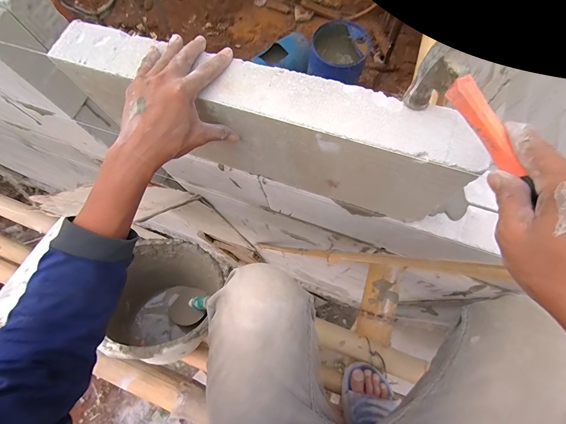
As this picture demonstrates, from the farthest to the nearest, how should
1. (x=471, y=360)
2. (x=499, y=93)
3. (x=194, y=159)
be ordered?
(x=499, y=93) → (x=194, y=159) → (x=471, y=360)

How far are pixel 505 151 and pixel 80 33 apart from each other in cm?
55.2

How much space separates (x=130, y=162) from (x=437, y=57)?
334 millimetres

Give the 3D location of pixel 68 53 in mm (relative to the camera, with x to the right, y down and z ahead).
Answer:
(-307, -228, 388)

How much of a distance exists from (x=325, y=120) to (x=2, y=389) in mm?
411

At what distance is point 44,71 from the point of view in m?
0.496

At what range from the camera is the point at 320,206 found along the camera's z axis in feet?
1.863

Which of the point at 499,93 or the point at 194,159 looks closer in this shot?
the point at 194,159

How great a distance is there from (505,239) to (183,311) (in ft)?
2.358

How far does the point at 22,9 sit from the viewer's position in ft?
1.498

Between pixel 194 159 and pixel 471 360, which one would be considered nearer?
pixel 471 360

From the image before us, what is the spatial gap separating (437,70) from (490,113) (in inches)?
2.56

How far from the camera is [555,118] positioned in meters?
1.241

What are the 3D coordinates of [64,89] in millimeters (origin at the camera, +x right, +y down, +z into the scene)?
(-442, -247, 550)

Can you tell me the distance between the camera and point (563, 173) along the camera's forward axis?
0.181 meters

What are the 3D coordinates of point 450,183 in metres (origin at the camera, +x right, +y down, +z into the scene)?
(0.200, -0.034, 0.324)

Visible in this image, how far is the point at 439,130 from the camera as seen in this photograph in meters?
0.310

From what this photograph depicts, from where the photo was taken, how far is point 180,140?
0.330 metres

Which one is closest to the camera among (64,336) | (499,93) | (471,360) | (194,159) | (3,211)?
(64,336)

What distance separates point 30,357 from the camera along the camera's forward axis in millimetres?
261

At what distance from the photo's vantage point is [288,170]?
1.513ft

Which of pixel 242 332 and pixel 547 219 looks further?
pixel 242 332

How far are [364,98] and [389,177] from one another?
10.7 centimetres
